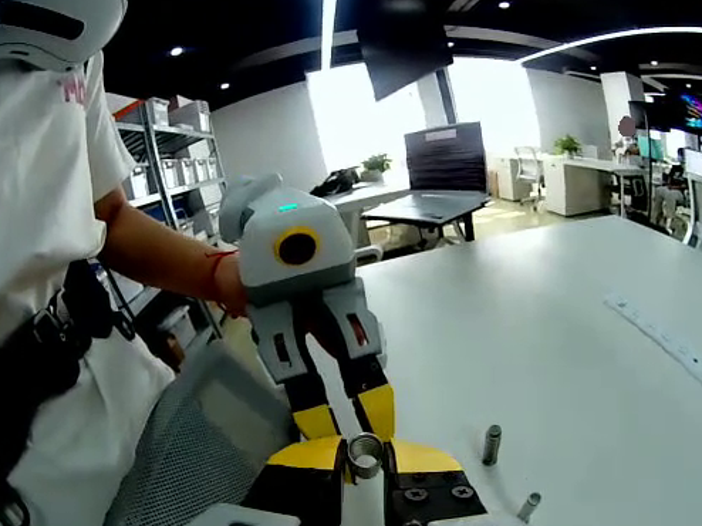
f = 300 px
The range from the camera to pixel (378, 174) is 3.25 m.
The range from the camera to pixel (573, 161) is 2.94 m.
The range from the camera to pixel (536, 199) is 3.92 m.
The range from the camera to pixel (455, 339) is 0.45 m.
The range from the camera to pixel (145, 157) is 1.59 m.
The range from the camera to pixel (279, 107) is 3.85 m.
